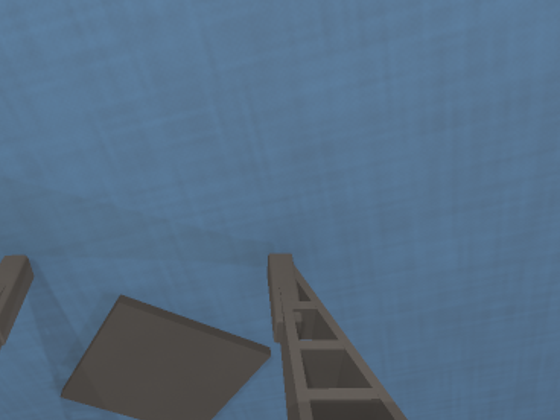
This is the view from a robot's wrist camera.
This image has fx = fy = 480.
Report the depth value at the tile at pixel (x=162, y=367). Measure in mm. It's 163 mm away.
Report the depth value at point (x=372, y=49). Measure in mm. It's 110 mm away.
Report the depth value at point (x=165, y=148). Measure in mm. It's 118 mm away.
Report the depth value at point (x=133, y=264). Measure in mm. It's 139 mm away.
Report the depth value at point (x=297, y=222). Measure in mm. It's 137 mm away.
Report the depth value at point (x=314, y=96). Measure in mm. It's 115 mm away.
